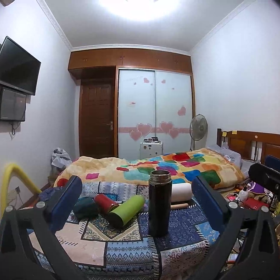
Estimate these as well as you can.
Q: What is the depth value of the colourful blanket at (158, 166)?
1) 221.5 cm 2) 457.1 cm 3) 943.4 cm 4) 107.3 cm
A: 4) 107.3 cm
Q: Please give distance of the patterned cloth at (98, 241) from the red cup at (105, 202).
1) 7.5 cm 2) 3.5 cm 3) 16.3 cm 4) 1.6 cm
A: 3) 16.3 cm
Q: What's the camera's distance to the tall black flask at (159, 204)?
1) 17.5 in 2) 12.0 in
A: 2) 12.0 in
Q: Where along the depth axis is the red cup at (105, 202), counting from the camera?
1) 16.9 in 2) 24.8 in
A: 1) 16.9 in
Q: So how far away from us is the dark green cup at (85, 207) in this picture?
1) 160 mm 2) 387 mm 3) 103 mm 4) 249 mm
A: 2) 387 mm
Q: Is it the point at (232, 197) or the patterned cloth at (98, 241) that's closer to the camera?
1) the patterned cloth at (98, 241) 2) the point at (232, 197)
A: 1) the patterned cloth at (98, 241)
